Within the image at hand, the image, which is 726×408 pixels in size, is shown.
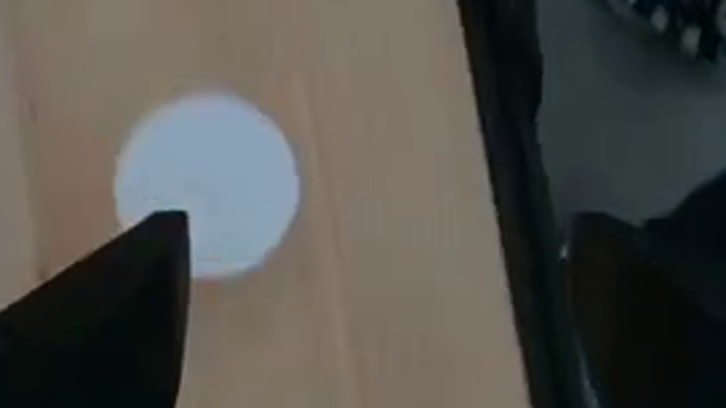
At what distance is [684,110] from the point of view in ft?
3.848

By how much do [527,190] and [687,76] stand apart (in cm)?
96.5

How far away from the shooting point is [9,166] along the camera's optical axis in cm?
26.1

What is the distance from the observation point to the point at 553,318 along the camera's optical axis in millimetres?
306

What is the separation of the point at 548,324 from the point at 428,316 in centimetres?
4.3

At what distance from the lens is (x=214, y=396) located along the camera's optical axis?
0.908ft

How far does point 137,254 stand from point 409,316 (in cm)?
21.0

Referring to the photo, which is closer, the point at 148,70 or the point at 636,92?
the point at 148,70

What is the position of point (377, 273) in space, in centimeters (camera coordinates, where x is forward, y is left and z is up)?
(29.1, -0.4, -2.2)

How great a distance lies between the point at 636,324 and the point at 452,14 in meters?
0.221

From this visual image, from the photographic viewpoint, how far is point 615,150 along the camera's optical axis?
1145 millimetres

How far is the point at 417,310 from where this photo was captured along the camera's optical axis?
295 mm

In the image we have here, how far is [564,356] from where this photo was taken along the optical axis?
307 millimetres

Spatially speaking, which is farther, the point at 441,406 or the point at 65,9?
the point at 441,406

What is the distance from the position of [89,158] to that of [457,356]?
0.450 feet

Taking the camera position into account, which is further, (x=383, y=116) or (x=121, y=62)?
(x=383, y=116)

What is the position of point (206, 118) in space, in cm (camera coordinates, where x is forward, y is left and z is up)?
(21.3, 3.9, 2.1)

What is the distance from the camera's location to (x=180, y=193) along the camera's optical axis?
21.0 centimetres

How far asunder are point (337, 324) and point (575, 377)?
0.281 ft

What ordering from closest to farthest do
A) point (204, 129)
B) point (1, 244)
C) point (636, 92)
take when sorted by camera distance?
point (204, 129), point (1, 244), point (636, 92)

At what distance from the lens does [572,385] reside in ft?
1.010

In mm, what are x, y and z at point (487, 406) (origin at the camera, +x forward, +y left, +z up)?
(301, -41, -67)

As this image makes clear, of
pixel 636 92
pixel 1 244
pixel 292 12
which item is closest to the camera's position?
pixel 1 244
